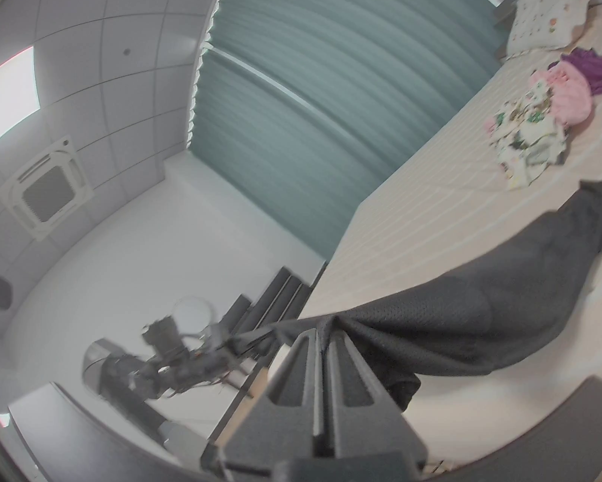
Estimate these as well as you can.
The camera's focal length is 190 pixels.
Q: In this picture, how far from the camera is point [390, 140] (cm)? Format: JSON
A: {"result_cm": 145}
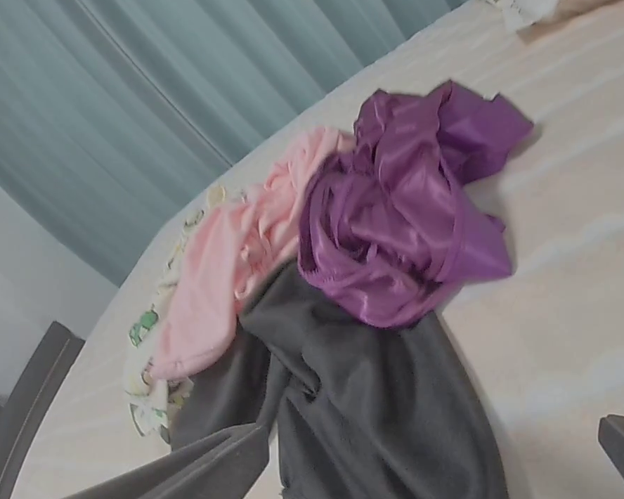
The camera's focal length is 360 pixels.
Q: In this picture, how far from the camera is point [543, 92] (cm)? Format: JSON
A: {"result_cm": 27}
